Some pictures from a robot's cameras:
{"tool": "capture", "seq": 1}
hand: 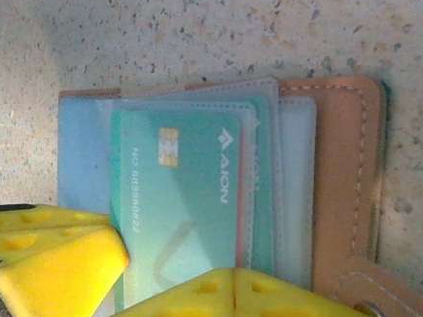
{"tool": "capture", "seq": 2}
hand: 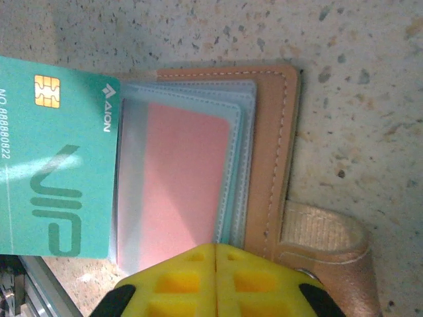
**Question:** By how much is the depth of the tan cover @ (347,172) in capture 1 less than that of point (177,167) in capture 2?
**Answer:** 2.2 centimeters

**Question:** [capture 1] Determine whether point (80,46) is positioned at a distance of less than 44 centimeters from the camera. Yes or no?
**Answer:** yes

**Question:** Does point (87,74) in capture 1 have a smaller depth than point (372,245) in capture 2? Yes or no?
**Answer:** no

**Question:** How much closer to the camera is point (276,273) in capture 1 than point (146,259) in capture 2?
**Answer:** 2.9 centimeters

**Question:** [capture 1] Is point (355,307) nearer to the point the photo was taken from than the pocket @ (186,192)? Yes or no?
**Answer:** yes

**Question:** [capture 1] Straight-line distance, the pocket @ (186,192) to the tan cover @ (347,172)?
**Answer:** 4.4 centimeters

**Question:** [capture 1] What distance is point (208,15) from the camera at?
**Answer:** 11.3 centimeters

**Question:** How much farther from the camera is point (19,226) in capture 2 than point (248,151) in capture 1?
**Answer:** 2.4 centimeters

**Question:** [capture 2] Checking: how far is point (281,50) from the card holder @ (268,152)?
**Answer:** 3.1 centimeters

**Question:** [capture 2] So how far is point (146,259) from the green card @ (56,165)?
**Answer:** 5.7 centimeters

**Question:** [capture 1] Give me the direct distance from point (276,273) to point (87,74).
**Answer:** 13.5 centimeters

